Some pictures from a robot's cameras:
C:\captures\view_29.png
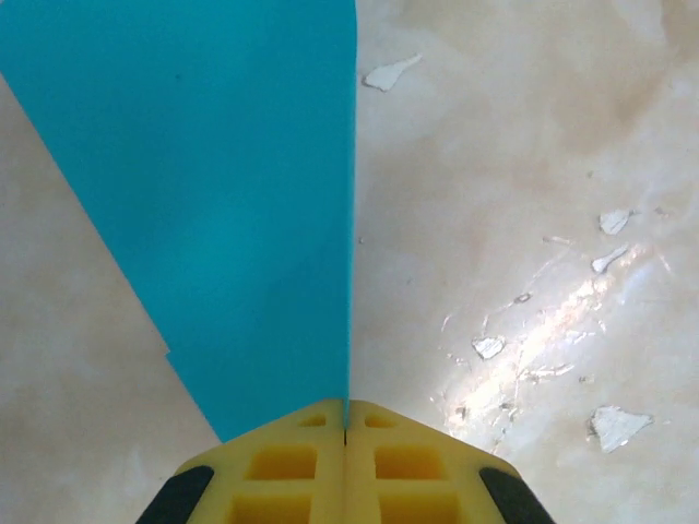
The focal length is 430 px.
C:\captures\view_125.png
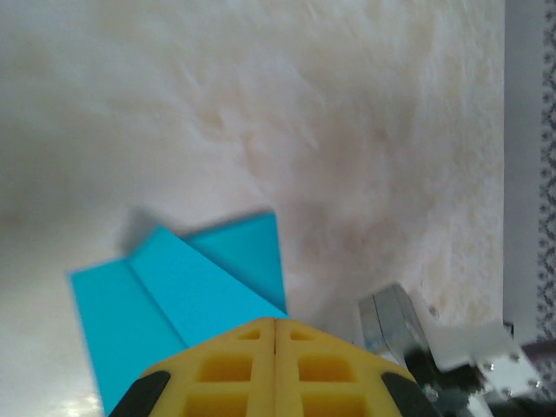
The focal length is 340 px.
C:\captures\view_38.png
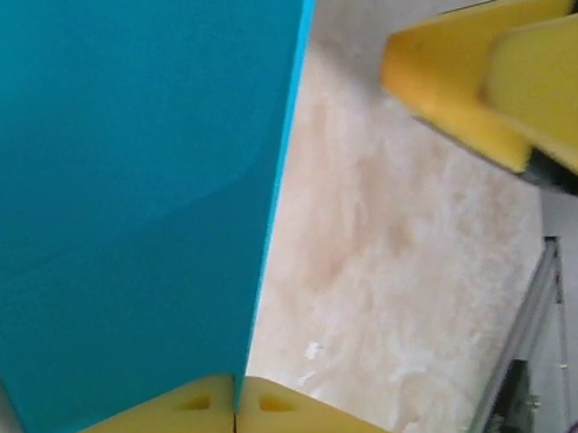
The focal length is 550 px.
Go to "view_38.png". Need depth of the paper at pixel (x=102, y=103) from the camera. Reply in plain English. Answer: The range from the camera to the paper at pixel (x=102, y=103) is 87 millimetres.
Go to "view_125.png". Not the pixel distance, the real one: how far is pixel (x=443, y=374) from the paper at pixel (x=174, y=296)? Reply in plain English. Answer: Pixel (x=443, y=374) and the paper at pixel (x=174, y=296) are 109 millimetres apart.
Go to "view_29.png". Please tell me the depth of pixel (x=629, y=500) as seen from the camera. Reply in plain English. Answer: Pixel (x=629, y=500) lies at roughly 120 millimetres from the camera.
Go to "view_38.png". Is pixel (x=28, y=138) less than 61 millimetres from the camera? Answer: Nope.
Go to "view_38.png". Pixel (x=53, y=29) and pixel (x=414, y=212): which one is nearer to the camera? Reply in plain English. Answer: Between pixel (x=53, y=29) and pixel (x=414, y=212), the one that comes first in depth is pixel (x=53, y=29).
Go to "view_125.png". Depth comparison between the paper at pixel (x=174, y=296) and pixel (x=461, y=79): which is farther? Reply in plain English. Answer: Of the paper at pixel (x=174, y=296) and pixel (x=461, y=79), the one sitting further away is pixel (x=461, y=79).
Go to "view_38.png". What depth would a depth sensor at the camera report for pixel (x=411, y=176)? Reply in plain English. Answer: In camera coordinates, pixel (x=411, y=176) has a depth of 269 millimetres.
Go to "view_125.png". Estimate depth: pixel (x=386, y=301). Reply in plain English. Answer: From where the picture was taken, pixel (x=386, y=301) is about 164 millimetres away.
